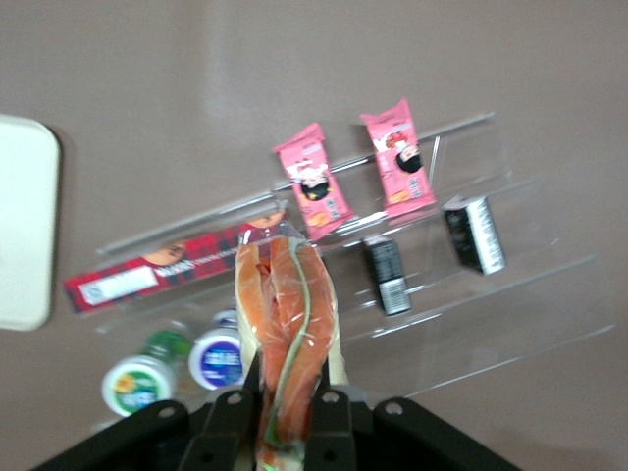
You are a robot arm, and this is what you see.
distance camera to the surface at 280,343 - 14.8 centimetres.
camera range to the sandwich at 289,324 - 15.2 centimetres.
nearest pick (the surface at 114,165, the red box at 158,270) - The red box at 158,270.
